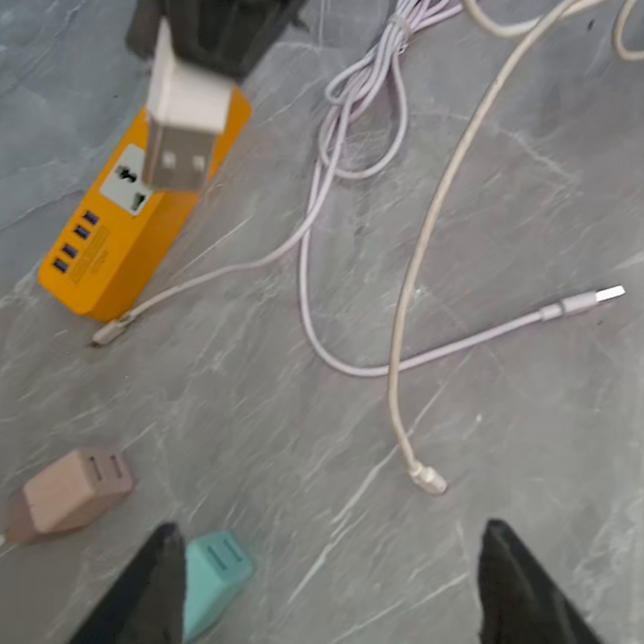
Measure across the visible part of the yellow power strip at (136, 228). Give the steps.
Actual span: about 5.8 cm
Opposite edges: (84, 195), (168, 248)
Span in the image = sqrt((168 - 84)^2 + (248 - 195)^2) = 99 px
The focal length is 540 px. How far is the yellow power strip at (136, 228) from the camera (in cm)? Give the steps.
Distance = focal length * actual span / span in the image = 540 * 5.8 / 99 = 31.6 cm
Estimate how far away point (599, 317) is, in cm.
26.6
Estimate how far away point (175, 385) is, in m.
0.314
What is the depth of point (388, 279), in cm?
29.9
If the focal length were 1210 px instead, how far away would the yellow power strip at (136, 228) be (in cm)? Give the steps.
Distance = focal length * actual span / span in the image = 1210 * 5.8 / 99 = 70.9 cm
